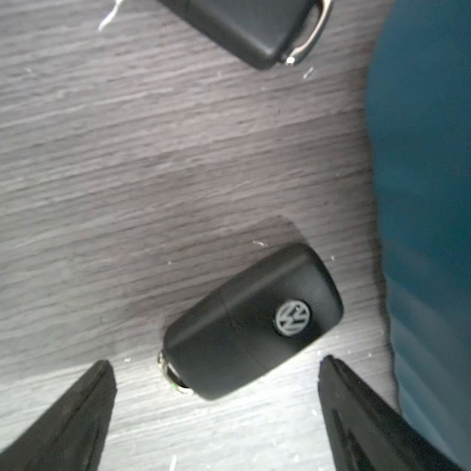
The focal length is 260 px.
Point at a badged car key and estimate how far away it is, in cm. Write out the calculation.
Position in the image: (252, 322)
Opposite edges: (221, 285), (276, 367)
Span in pixels = √((276 - 221)² + (367 - 285)²) = 99 px
Physical span ≈ 3.5 cm
Depth = focal length × physical span / span in pixels = 260 × 3.5 / 99 = 9.2 cm
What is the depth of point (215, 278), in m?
0.10
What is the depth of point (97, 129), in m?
0.09
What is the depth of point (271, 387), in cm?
11.5
